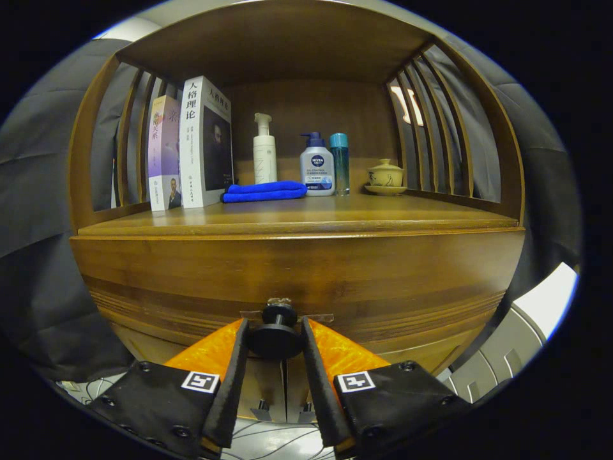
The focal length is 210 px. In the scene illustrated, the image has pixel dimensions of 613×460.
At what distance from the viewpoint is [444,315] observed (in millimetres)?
164

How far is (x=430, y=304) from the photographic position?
0.159 meters

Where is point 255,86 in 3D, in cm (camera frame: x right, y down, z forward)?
(-11.5, -43.6, 41.3)

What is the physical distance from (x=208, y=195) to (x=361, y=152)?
0.365 meters

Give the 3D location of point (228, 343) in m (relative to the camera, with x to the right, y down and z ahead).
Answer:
(-0.043, 0.075, 0.098)

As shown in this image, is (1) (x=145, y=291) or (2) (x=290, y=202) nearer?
(1) (x=145, y=291)

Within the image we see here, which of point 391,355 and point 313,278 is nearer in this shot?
point 313,278

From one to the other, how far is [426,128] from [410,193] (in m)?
0.172

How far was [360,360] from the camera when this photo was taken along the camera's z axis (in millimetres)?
83

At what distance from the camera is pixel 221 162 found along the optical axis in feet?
1.145

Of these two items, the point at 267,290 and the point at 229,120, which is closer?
the point at 267,290

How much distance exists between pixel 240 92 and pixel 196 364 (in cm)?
61.1

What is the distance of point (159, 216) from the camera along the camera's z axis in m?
0.205

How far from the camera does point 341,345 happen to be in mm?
100

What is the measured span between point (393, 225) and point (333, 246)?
0.050m

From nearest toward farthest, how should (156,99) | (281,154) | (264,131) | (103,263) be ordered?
(103,263)
(156,99)
(264,131)
(281,154)

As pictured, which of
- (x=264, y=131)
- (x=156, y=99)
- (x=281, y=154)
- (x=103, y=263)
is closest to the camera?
(x=103, y=263)

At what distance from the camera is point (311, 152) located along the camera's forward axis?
35.2 cm

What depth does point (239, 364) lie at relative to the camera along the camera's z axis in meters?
0.082

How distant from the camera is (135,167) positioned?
0.266 m

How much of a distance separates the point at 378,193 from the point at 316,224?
0.296 metres

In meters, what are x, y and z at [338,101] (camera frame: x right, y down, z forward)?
(0.094, -0.371, 0.432)

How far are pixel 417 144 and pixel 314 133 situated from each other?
0.222 m
